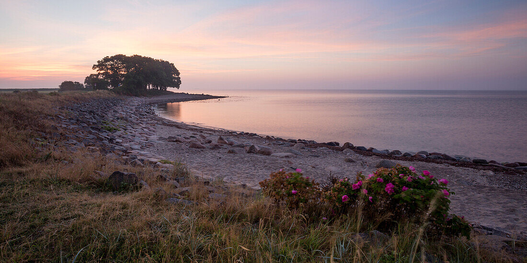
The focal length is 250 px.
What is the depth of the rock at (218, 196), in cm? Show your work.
Edges: (208, 194), (226, 197)
Real size ≈ 34.9 cm
Size in the image = √((226 − 208)² + (197 − 194)²) = 18 px
Depth = focal length × real size / size in the image = 250 × 34.9 / 18 = 484.7 cm
